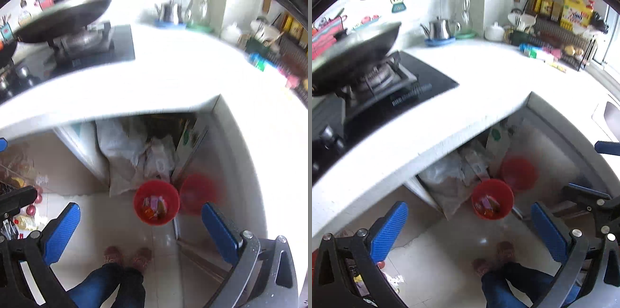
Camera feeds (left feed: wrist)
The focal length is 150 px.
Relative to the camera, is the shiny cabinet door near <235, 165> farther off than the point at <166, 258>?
no
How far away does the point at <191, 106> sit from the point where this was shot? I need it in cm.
23.1cm
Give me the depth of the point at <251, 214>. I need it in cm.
14.7cm
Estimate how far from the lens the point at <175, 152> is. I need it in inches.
25.2in
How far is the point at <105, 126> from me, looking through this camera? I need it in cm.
50.2cm
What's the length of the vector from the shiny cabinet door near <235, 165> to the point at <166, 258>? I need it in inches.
32.5in
